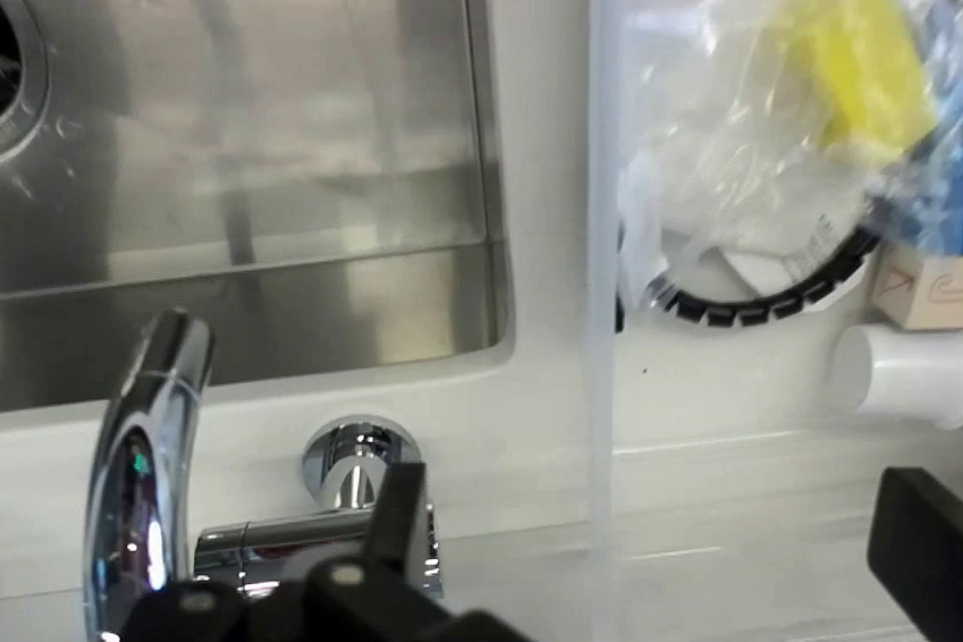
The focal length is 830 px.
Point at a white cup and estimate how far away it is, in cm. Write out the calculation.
Pixel: (915, 376)
Endpoints: (910, 417), (911, 331)
Apparent size = sqrt((911 - 910)^2 + (417 - 331)^2) = 86 px
Actual size ≈ 3.7 cm
Distance = focal length * actual size / apparent size = 830 * 3.7 / 86 = 35.7 cm
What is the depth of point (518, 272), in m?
0.350
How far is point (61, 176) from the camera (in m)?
0.476
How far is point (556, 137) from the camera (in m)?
0.322
